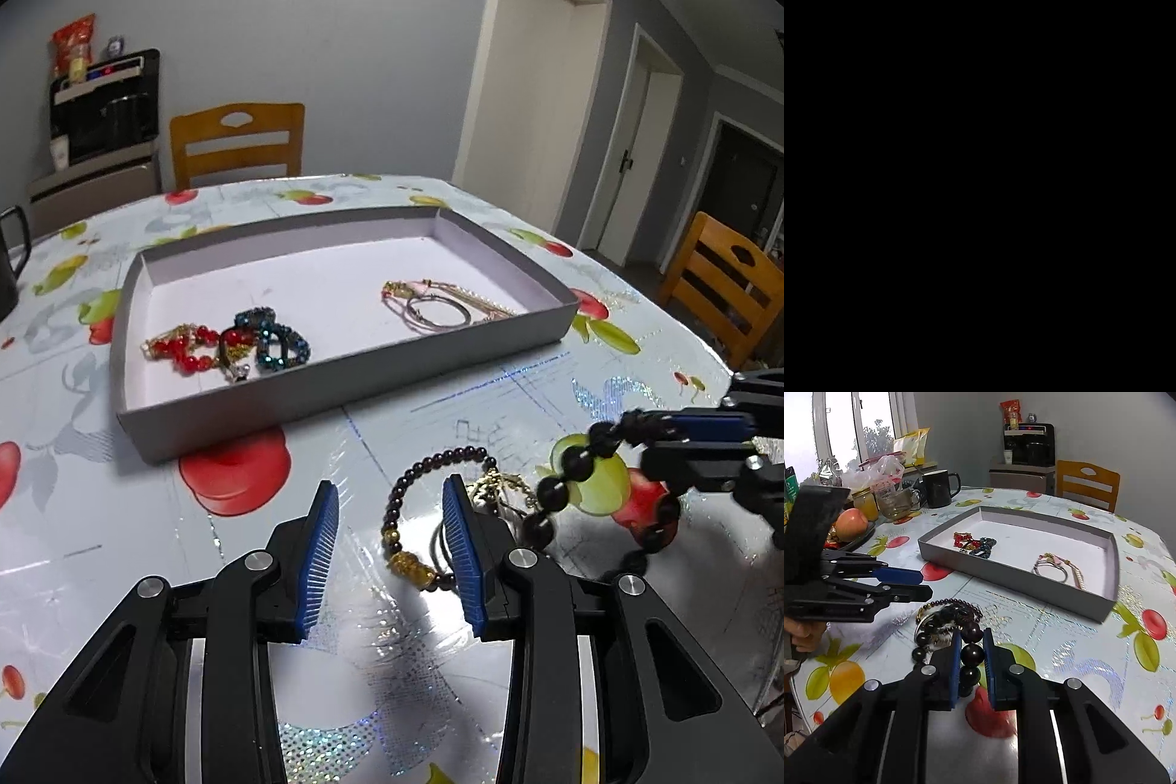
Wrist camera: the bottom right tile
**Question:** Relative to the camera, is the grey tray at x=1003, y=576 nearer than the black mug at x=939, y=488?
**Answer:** yep

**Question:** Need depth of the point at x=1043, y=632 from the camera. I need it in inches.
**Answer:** 7.1 inches

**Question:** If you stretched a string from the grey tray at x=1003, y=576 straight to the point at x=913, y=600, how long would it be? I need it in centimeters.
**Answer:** 10.9 centimeters

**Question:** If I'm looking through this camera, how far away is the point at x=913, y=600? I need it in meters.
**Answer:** 0.175 meters

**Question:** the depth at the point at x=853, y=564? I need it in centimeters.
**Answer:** 16.8 centimeters

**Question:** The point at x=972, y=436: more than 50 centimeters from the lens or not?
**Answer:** yep

